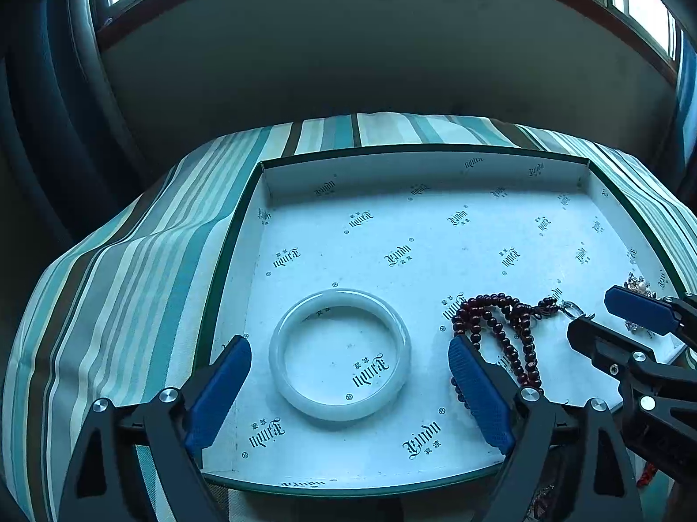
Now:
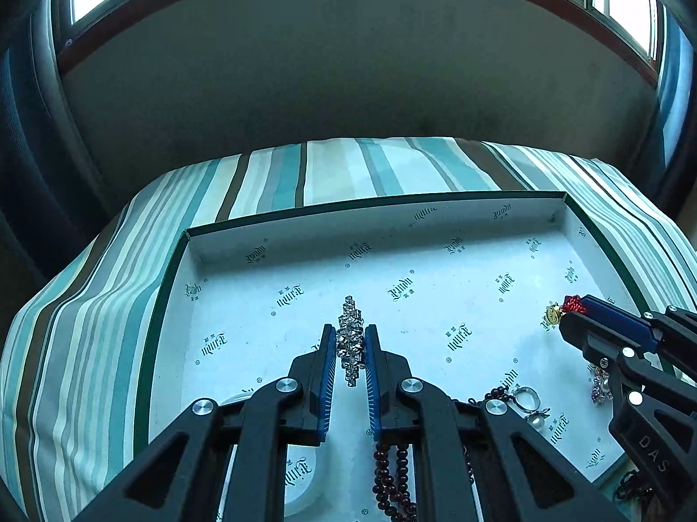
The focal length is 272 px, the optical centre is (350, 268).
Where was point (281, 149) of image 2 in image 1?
[331, 118]
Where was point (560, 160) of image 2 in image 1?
[585, 145]
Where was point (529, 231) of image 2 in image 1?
[560, 190]
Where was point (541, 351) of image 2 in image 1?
[579, 276]
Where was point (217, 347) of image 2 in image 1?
[290, 260]
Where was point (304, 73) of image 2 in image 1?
[347, 57]
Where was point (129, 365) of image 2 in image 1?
[186, 285]
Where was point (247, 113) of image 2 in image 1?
[291, 91]
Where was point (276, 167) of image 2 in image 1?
[330, 131]
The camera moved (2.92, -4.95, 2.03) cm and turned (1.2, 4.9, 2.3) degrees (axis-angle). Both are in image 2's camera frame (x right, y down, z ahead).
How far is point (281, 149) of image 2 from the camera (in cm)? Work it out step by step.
In image 1: (331, 118)
Lens distortion: too large to triangulate
Depth: about 34.7 cm
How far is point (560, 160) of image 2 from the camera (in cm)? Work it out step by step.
In image 1: (585, 145)
Lens distortion: too large to triangulate
Depth: about 34.9 cm
